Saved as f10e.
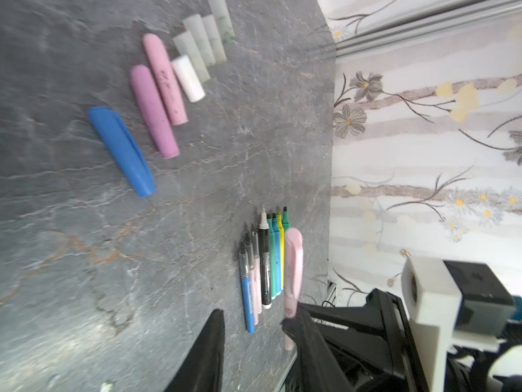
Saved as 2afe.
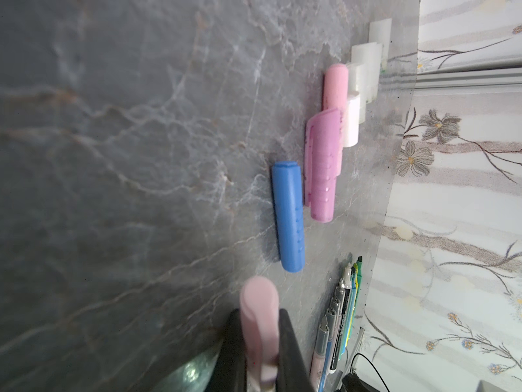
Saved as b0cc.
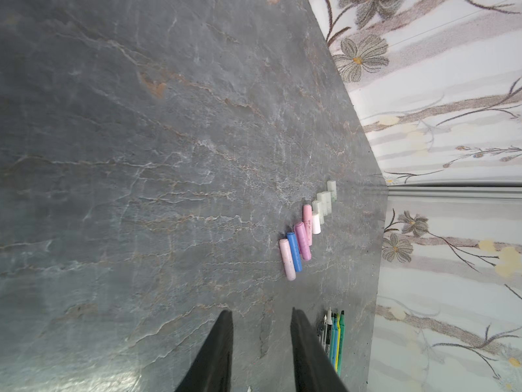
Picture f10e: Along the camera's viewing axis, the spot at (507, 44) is 20.3 in out.
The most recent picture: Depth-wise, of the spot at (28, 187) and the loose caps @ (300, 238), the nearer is the spot at (28, 187).
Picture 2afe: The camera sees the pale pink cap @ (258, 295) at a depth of 2.7 in.
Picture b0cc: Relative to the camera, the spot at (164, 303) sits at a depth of 6.9 in.
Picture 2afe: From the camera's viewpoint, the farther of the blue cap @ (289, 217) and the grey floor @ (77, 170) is the blue cap.
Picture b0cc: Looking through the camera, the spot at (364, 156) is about 22.5 in away.
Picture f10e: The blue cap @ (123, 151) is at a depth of 5.5 in.
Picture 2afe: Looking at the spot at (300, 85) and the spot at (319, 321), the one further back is the spot at (319, 321).
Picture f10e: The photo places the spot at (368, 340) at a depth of 6.8 in.
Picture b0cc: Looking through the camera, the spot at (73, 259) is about 5.1 in away.
